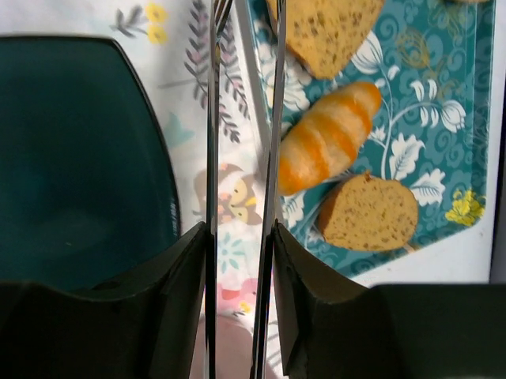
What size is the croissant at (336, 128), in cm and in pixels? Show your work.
True size: about 12.9 cm
Edge pixels: (280, 194), (375, 85)
Apparent size = sqrt((375 - 280)^2 + (194 - 85)^2) = 145 px
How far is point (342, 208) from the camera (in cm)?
29.2
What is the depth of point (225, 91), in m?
0.256
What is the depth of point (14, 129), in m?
0.198
